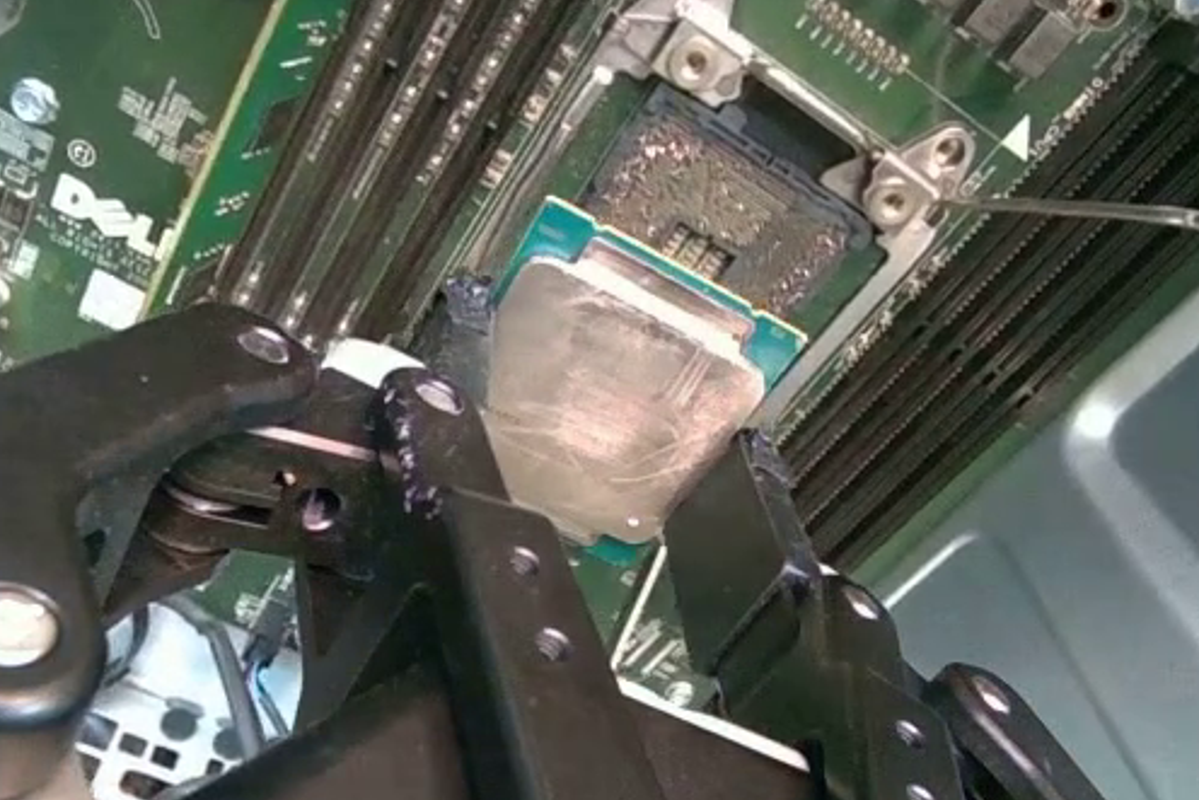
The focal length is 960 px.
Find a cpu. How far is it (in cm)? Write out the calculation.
Location: (624, 402)
Edges: (492, 326), (716, 451)
Size in pixels = √((716 - 492)² + (451 - 326)²) = 257 px
Physical size ≈ 4.0 cm
Depth = focal length × physical size / size in pixels = 960 × 4.0 / 257 = 14.9 cm
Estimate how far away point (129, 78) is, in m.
0.174
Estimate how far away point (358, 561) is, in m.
0.109
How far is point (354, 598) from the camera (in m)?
0.108
